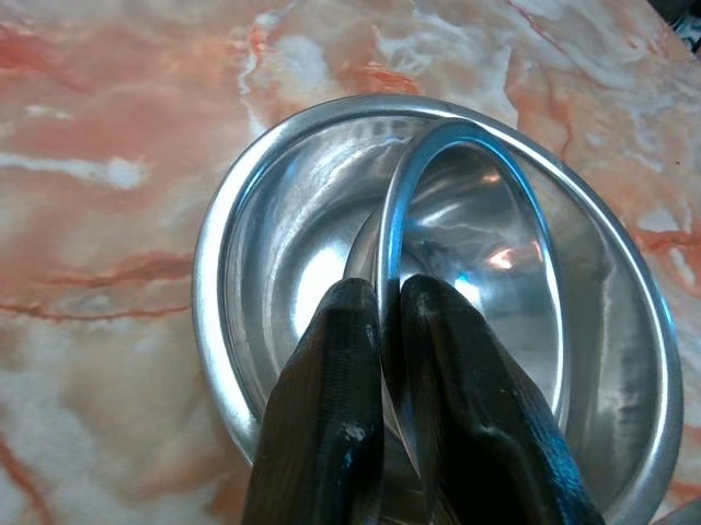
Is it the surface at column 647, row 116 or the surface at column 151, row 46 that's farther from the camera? The surface at column 647, row 116.
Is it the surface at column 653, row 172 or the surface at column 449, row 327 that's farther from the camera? The surface at column 653, row 172.
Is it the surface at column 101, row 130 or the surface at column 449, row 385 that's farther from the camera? The surface at column 101, row 130.
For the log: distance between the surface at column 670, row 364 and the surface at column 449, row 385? Roughly 14.1 centimeters.
